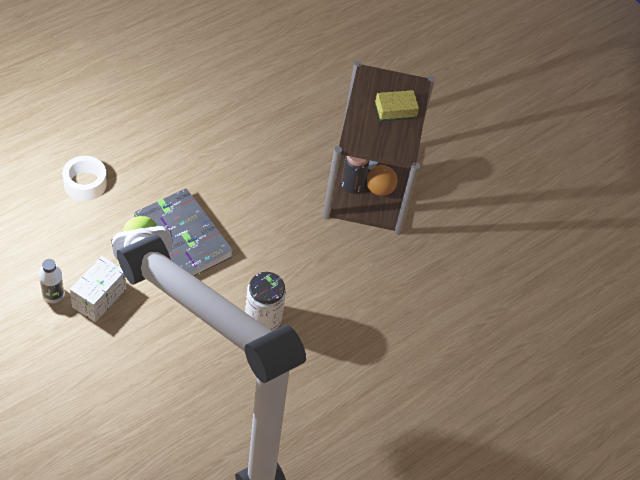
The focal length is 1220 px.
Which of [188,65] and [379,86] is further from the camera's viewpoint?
[188,65]

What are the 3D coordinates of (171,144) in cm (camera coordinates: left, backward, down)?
(38.1, -312.4, -24.5)

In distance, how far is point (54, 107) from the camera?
3.15 metres

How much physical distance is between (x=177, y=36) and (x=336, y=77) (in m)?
0.45

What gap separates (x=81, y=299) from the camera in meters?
2.76

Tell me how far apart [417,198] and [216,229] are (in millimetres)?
529

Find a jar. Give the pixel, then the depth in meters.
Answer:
(266, 299), 2.724 meters

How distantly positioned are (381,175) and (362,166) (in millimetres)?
67

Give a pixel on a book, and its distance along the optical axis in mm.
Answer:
[189, 232], 2936 mm

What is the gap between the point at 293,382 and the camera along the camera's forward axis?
9.081 feet

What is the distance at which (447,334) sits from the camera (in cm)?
288.2

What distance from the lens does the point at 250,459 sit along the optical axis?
94.42 inches

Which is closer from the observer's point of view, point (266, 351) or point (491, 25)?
point (266, 351)

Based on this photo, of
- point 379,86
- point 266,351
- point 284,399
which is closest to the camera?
point 266,351

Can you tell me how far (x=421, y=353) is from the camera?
284.5cm

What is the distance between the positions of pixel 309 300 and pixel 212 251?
0.26 meters

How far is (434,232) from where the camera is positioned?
3049mm

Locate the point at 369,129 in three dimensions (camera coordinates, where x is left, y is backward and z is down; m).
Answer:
(-0.117, -2.868, -0.260)

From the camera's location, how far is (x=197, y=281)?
7.308 ft
